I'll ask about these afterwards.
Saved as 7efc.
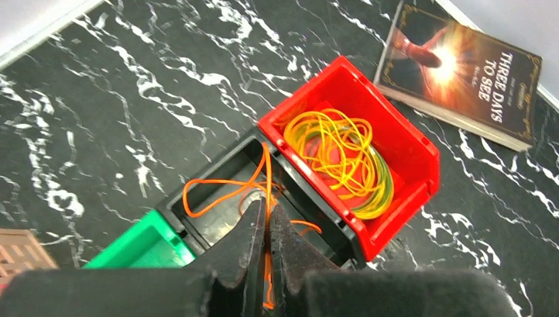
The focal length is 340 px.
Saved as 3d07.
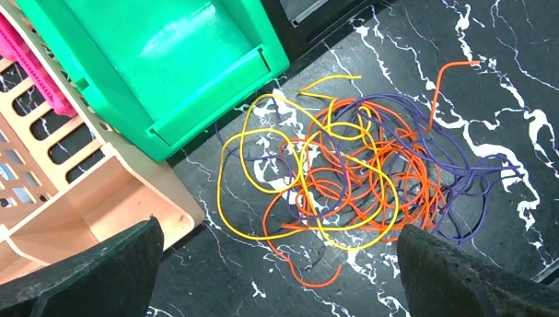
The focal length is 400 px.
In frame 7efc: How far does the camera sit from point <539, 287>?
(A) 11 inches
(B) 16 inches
B
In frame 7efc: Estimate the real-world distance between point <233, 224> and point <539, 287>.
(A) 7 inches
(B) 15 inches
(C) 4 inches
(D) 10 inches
B
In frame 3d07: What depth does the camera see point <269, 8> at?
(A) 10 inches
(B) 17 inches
A
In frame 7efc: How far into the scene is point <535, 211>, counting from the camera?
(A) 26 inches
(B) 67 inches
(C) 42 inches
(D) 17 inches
D
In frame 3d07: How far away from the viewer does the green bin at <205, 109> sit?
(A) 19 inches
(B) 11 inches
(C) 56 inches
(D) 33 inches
B
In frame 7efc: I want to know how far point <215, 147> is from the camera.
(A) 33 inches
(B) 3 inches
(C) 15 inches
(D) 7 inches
C
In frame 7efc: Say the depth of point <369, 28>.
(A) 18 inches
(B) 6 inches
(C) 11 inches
A
